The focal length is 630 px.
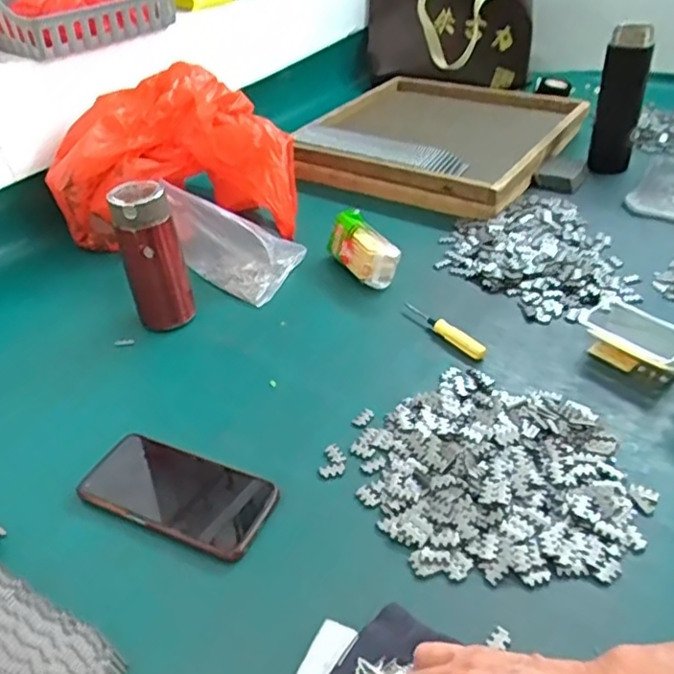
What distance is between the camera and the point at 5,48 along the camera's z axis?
0.84m

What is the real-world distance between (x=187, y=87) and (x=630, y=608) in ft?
2.51

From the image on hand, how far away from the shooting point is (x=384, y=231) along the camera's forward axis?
882 millimetres

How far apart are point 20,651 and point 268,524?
0.615 ft

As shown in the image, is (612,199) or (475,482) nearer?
(475,482)

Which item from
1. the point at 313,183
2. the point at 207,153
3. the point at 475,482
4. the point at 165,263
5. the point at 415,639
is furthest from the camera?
the point at 313,183

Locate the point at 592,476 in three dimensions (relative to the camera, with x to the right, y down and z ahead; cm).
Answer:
(21.3, 11.6, 52.1)

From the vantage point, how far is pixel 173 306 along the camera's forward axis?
71.4cm

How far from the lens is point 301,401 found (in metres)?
0.62

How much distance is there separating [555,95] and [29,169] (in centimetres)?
86.3

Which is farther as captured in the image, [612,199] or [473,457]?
[612,199]

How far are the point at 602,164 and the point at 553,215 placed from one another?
24.5 centimetres

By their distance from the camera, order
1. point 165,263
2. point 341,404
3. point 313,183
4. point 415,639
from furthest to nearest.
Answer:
point 313,183 → point 165,263 → point 341,404 → point 415,639

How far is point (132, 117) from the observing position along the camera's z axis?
842mm

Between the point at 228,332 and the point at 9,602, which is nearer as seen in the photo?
the point at 9,602

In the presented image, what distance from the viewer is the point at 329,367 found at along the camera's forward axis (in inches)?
26.28

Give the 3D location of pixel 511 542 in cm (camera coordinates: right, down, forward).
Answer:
(13.3, 15.6, 47.9)

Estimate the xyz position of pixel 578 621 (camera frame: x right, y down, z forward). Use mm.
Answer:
(167, 196, 432)

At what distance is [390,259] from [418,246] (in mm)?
102

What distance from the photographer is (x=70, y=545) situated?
0.51m

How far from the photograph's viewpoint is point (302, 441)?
1.910ft

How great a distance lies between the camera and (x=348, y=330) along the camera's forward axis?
0.72 meters

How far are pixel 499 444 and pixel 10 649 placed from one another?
398 mm
